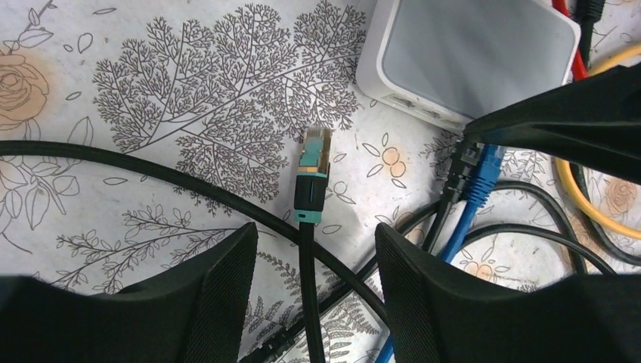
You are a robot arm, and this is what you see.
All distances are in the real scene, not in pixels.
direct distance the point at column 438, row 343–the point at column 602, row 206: 20.9 cm
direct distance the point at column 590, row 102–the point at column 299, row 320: 14.4 cm
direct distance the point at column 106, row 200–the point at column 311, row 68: 10.8 cm
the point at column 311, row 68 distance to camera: 15.4 cm
